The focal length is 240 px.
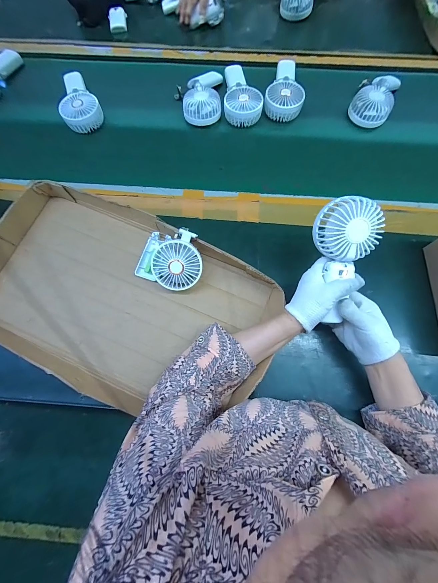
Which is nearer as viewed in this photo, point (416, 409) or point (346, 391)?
point (416, 409)

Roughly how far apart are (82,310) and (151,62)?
0.655 meters

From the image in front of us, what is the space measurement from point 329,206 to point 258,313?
212 mm

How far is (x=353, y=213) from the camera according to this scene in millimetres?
315

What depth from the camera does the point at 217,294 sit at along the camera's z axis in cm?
46.0

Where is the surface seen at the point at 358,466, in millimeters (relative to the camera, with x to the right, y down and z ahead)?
(138, 174, 239)

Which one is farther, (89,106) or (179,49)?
(179,49)

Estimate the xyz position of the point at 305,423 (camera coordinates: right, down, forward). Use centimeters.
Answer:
(10.2, 15.5, 28.2)

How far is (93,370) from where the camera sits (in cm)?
42.4

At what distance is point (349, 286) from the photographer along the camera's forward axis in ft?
1.102

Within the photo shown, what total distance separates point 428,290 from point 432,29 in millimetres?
695

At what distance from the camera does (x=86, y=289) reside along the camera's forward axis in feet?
1.512

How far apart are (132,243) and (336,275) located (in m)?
0.371

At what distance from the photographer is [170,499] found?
0.583 feet

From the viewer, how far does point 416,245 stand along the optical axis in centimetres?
47.6

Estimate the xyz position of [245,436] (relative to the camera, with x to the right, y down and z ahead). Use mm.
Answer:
(28, 154, 254)

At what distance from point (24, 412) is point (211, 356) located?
44.50 inches

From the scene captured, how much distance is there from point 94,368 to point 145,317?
123 mm

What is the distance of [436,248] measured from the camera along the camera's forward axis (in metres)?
0.433

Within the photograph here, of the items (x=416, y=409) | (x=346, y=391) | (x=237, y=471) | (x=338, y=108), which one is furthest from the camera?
(x=338, y=108)

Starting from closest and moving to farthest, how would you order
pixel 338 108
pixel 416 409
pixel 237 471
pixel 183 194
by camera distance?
pixel 237 471 < pixel 416 409 < pixel 183 194 < pixel 338 108

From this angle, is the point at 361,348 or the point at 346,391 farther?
the point at 346,391

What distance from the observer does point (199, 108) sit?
54.8 cm
